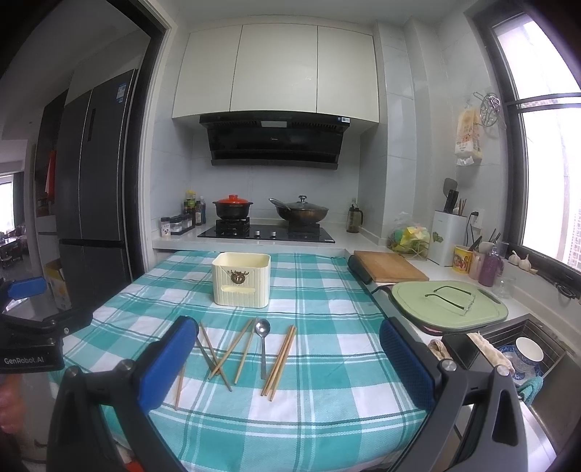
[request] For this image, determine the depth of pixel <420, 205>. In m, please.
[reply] About 1.022 m.
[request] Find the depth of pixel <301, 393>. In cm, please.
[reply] Approximately 33.1 cm.
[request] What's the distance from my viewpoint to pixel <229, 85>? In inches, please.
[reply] It's roughly 39.9 in from the lens.
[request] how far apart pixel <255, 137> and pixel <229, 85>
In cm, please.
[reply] About 39.2 cm, straight-line.
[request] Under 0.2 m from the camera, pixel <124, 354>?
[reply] no
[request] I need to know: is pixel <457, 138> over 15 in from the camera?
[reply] yes
